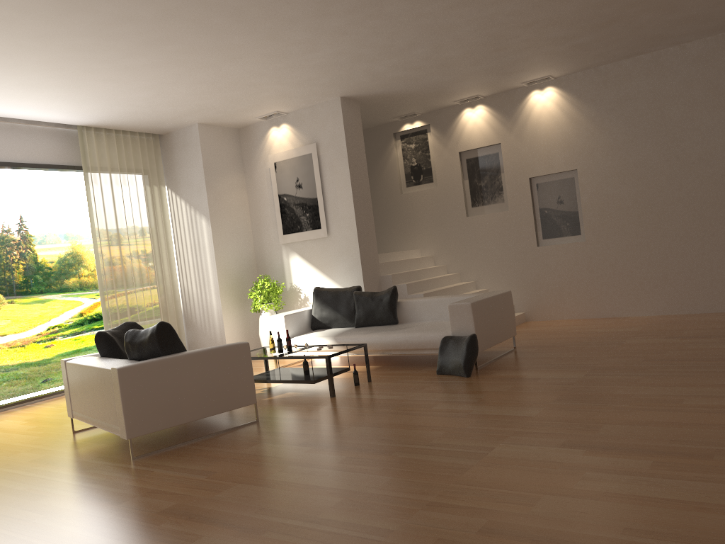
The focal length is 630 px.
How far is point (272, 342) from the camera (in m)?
7.106
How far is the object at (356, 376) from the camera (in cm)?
684.6
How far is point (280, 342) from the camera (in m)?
7.051
